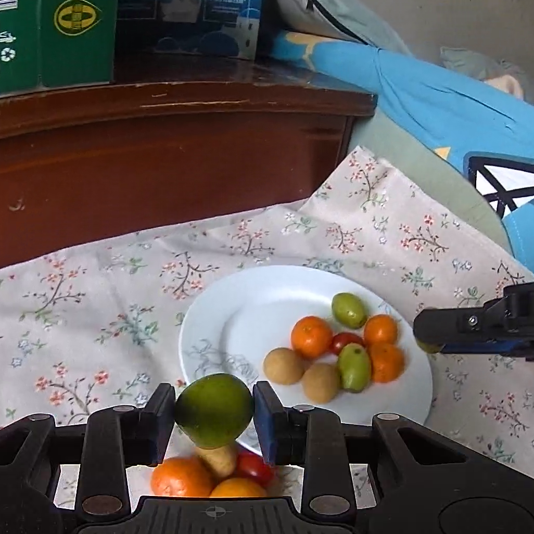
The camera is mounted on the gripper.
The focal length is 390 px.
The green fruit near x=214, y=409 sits 14cm from the camera.
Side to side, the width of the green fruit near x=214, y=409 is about 3cm.
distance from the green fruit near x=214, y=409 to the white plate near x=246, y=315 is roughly 19cm
